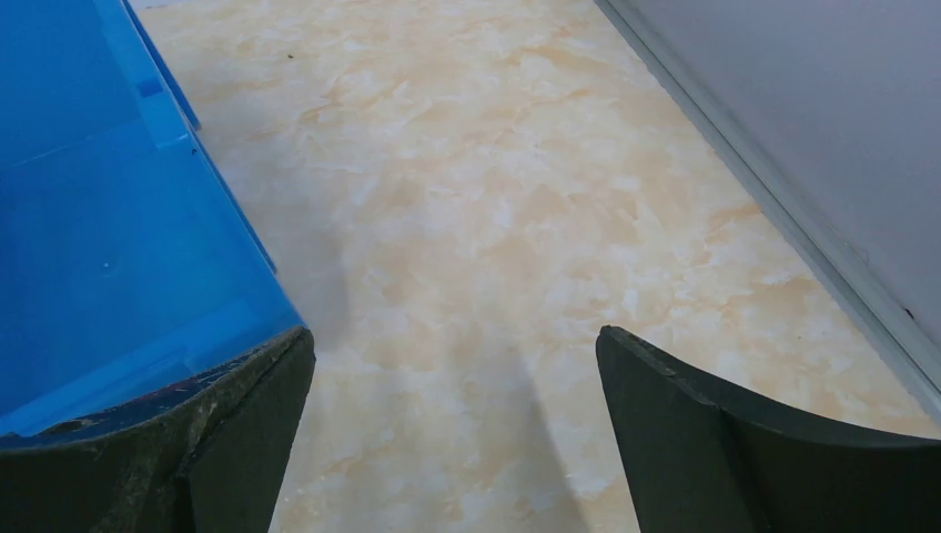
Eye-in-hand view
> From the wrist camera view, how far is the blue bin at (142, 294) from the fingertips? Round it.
Approximately 19 centimeters
